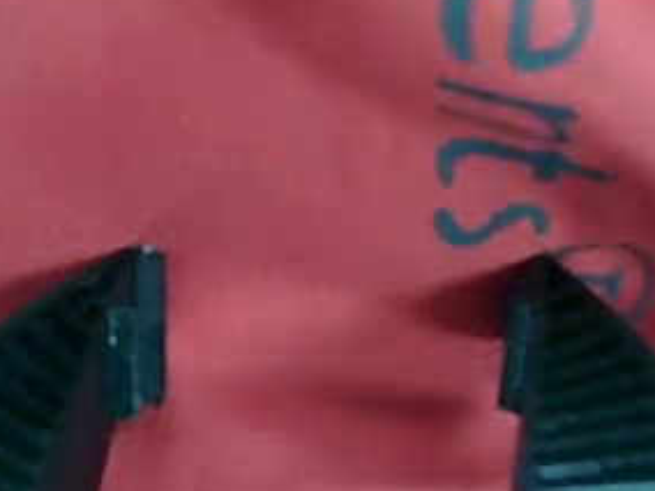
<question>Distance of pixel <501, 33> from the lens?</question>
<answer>10.9 cm.</answer>
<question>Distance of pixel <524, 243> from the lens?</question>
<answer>12.7 cm.</answer>
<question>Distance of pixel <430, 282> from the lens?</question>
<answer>12.9 cm.</answer>
